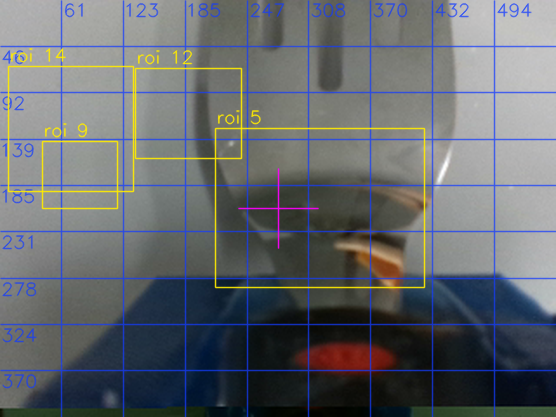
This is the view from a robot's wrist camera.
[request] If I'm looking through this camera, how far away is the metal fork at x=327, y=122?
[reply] Roughly 0.101 m
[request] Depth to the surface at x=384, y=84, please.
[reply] Roughly 0.102 m
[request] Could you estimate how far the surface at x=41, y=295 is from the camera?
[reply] Roughly 0.115 m
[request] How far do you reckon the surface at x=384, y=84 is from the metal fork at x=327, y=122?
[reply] Roughly 0.013 m
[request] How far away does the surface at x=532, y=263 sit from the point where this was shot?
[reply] Roughly 0.115 m
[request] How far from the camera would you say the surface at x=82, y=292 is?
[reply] Roughly 0.115 m
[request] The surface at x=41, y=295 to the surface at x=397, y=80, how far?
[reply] Roughly 0.087 m
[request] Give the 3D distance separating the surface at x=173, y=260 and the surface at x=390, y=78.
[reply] Roughly 0.058 m
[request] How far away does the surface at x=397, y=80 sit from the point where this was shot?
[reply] Roughly 0.102 m
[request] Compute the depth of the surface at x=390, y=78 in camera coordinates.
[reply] Roughly 0.102 m
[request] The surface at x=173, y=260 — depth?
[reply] Roughly 0.114 m
